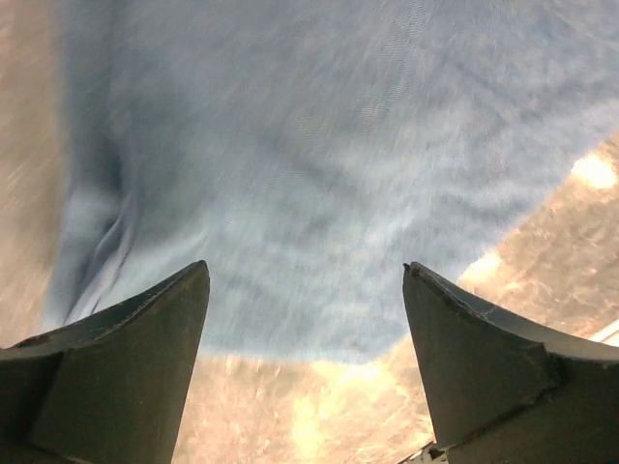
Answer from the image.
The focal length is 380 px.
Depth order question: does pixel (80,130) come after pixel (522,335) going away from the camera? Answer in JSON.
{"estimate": true}
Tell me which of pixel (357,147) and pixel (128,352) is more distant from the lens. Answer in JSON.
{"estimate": "pixel (357,147)"}
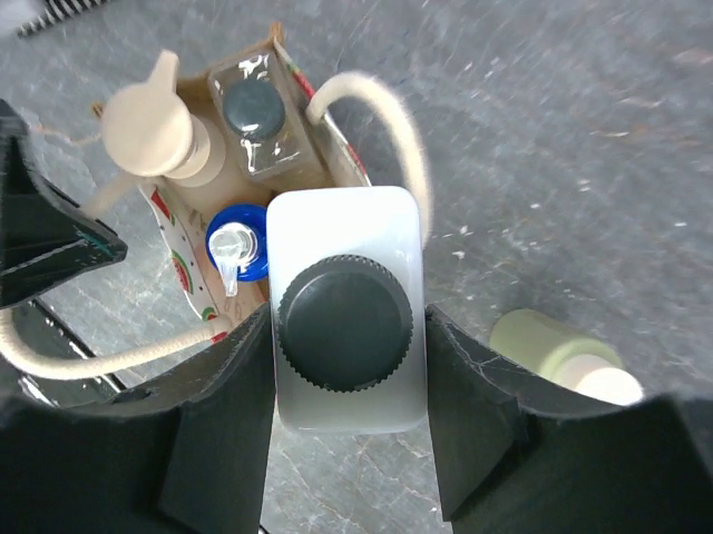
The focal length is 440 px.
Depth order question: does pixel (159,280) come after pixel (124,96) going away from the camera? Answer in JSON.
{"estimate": true}
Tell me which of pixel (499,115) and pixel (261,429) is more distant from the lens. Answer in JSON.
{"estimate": "pixel (499,115)"}
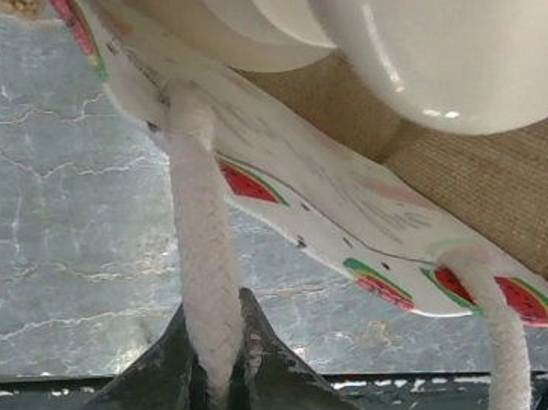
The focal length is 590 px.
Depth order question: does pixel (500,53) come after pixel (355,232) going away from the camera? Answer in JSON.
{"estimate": false}
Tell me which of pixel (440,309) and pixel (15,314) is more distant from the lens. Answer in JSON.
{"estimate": "pixel (15,314)"}
